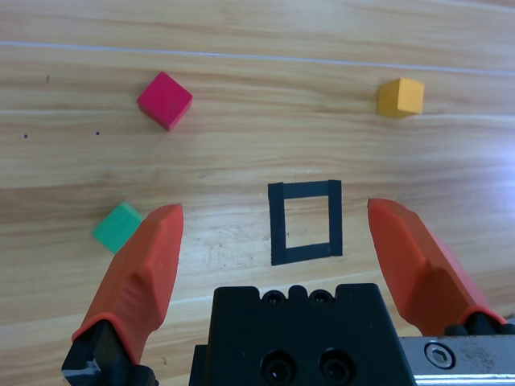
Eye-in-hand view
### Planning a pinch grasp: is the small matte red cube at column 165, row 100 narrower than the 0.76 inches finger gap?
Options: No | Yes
No

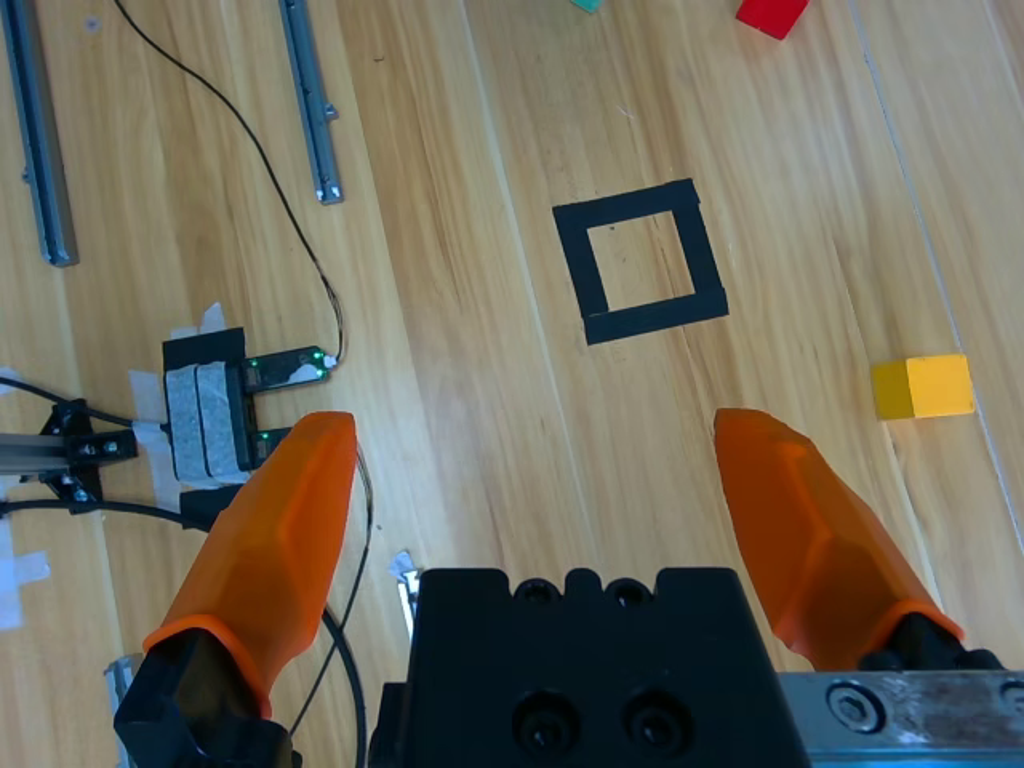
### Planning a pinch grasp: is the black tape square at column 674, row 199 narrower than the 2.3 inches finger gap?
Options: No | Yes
No

